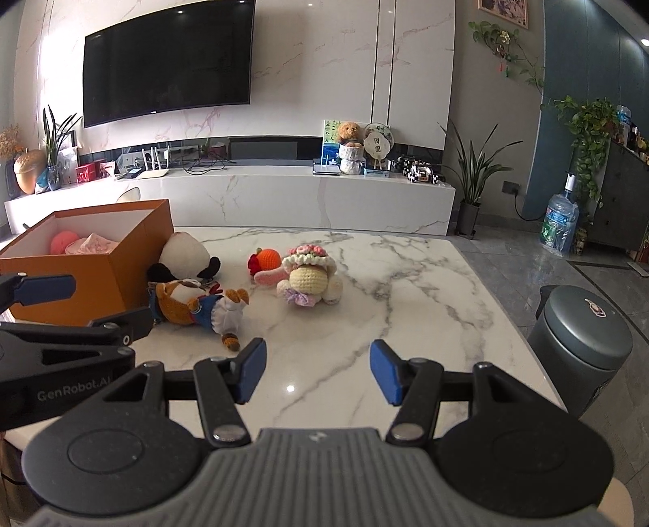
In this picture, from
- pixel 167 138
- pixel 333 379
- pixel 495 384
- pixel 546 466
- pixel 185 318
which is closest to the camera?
pixel 546 466

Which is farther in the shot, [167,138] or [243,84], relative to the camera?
[167,138]

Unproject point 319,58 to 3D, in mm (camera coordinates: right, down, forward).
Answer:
(-4, -1227, 1420)

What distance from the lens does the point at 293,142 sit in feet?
5.570

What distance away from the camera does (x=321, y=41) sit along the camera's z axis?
4.467 ft

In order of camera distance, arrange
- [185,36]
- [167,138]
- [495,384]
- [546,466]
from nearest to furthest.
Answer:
[546,466]
[495,384]
[185,36]
[167,138]

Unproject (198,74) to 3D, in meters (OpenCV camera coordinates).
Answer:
(-0.678, -1.112, 1.331)

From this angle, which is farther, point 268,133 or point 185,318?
point 268,133

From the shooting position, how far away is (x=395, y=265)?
54.1cm

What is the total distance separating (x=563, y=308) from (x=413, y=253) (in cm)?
34.1

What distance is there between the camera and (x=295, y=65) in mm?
1437

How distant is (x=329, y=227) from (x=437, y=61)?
1242 mm

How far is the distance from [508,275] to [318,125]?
4.425 feet

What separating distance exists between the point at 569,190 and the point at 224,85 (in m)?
2.332

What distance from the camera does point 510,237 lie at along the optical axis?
5.967 feet

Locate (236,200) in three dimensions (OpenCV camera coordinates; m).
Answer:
(-0.455, -0.401, 1.594)

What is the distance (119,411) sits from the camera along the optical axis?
2.20 inches

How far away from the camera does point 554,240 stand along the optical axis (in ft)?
5.514

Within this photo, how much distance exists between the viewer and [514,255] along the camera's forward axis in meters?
1.581

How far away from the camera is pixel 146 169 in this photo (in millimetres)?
1634

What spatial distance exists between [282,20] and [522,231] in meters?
2.212

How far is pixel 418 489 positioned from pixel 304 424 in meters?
0.247
